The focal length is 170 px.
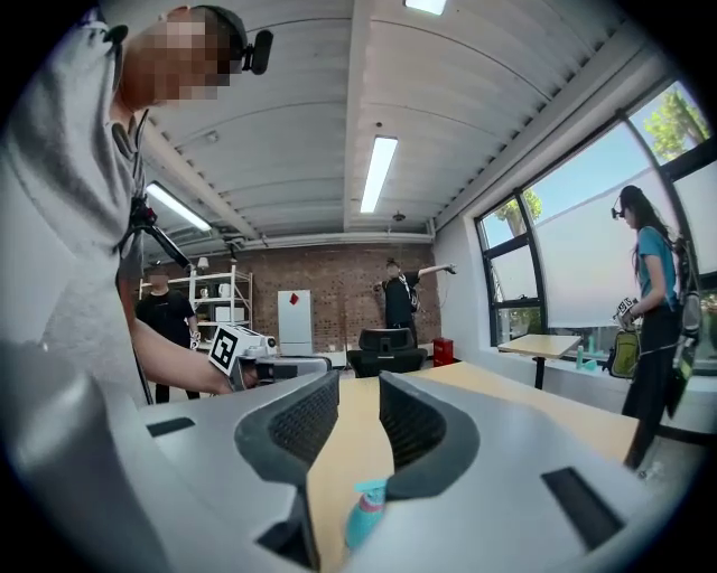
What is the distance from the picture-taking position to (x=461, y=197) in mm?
2328

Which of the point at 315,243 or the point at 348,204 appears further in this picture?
the point at 315,243

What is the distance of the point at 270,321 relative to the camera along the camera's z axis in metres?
3.10

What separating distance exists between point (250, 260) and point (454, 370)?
383.5 cm

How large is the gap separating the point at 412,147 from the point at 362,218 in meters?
1.67

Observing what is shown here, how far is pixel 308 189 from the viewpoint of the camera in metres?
2.19

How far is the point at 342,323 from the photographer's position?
3229mm

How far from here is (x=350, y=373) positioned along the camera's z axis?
2848 millimetres

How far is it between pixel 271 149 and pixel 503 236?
10.839 ft

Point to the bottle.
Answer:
(364, 508)

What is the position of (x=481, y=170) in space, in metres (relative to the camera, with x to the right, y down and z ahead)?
(1.703, -1.650, 1.745)

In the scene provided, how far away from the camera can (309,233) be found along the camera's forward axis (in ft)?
11.11

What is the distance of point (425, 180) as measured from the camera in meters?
2.09

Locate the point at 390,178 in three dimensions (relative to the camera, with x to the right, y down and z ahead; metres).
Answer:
(0.451, -1.545, 2.078)

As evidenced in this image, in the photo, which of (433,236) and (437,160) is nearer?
(437,160)

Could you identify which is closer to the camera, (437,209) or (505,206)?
(505,206)

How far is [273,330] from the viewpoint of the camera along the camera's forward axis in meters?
3.08

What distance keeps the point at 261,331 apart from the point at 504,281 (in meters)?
4.37
